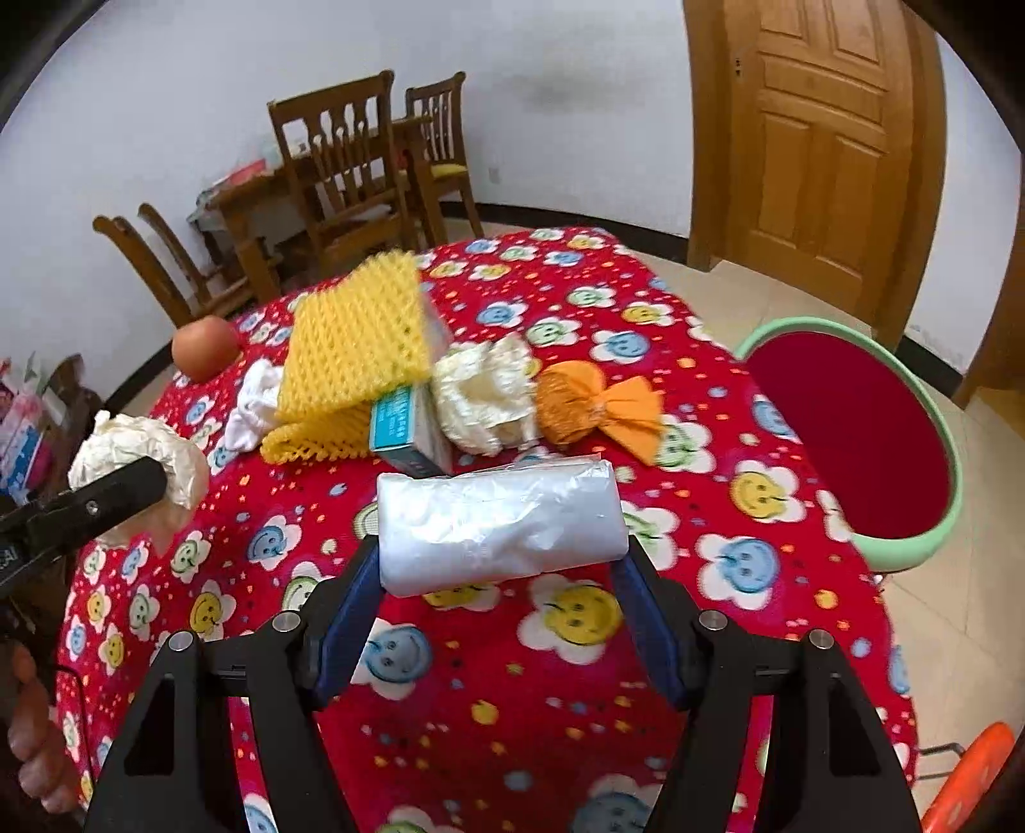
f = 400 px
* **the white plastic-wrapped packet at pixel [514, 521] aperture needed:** 1.2 inches.
